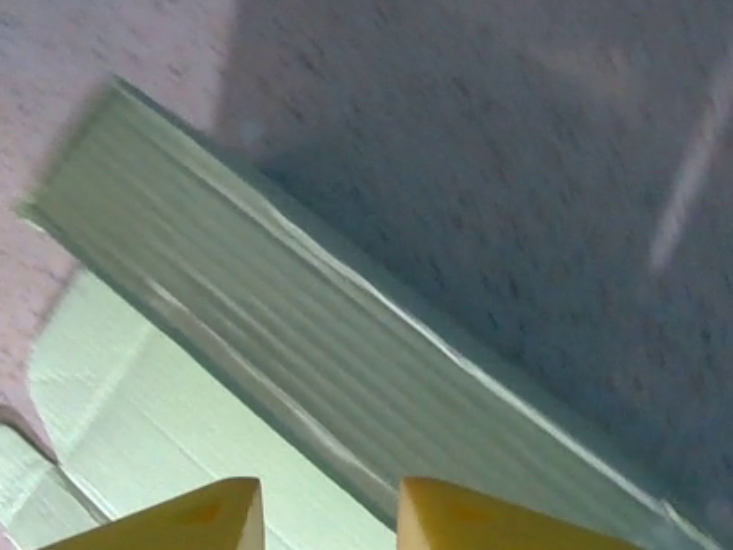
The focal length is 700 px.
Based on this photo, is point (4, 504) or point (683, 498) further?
point (4, 504)

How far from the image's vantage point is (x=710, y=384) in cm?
22.4

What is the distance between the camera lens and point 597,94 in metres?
0.230

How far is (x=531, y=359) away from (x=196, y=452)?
0.413 ft

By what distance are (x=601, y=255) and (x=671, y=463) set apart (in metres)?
0.068

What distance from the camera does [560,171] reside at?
0.763 ft

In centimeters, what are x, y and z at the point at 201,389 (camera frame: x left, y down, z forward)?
(6.1, 4.3, 25.9)

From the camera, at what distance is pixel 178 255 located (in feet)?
0.486

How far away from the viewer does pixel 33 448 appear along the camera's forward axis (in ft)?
0.902

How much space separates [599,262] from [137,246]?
5.85 inches

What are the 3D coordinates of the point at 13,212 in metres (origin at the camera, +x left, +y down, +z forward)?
(0.146, -0.026, 0.280)

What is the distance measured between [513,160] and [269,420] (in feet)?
0.440

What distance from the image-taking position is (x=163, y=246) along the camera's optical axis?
0.149 m

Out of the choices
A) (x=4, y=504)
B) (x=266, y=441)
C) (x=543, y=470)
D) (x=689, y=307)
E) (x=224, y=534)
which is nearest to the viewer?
(x=224, y=534)

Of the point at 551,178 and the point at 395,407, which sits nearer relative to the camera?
the point at 395,407

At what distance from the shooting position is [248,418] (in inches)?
10.06

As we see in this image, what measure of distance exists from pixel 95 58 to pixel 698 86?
8.54 inches

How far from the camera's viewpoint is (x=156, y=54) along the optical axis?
0.262 meters

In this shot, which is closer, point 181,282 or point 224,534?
point 224,534

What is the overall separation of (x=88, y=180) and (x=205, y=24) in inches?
5.05

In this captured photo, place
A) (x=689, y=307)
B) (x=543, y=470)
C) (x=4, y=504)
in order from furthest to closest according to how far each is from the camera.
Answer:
1. (x=4, y=504)
2. (x=689, y=307)
3. (x=543, y=470)

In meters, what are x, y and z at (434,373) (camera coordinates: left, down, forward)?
(-0.013, 0.019, 0.139)

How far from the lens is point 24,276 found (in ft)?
0.904
